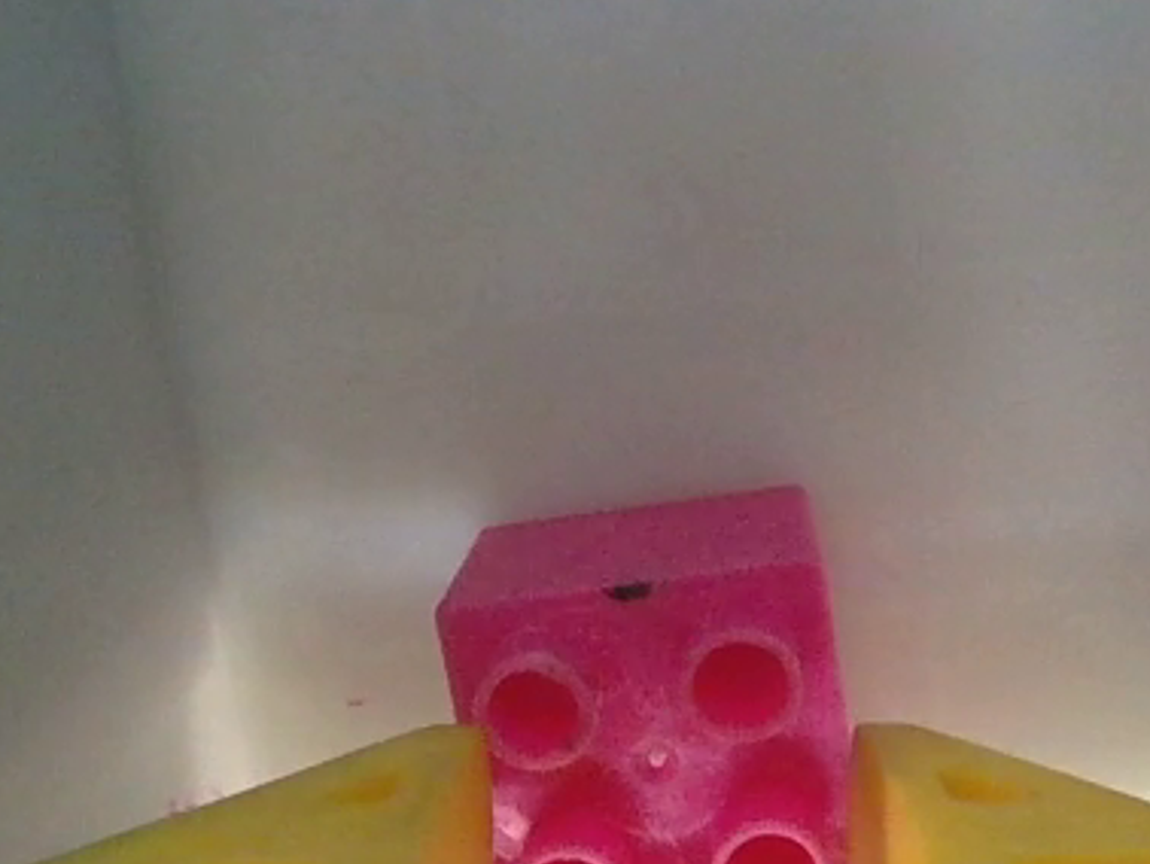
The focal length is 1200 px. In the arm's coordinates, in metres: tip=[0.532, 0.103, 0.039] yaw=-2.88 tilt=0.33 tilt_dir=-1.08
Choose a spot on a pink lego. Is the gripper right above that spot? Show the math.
Pink lego: at (652, 701)
Spot straight below the gripper: (673, 770)
Error right in the image ≈ -0.001 m
Error up in the image ≈ 0.007 m
Image right, in the arm's axes = (cos(yaw), sin(yaw)) = (cos(-2.88), sin(-2.88)) = (-0.966, -0.259)
Image up, in the arm's axes = (-sin(yaw), cos(yaw)) = (0.259, -0.966)
Move = error right · image right + error up · image up = -0.001 · (-0.966, -0.259) + 0.007 · (0.259, -0.966) = (0.003, -0.007) m
Goal = tip + move = (0.532, 0.103) + (0.003, -0.007) = (0.535, 0.096) m
Distance to move = √(0.003² + (-0.007)²) = 0.008 m
Lined up (within 0.02 m)? 0.008 < 0.02, so yes
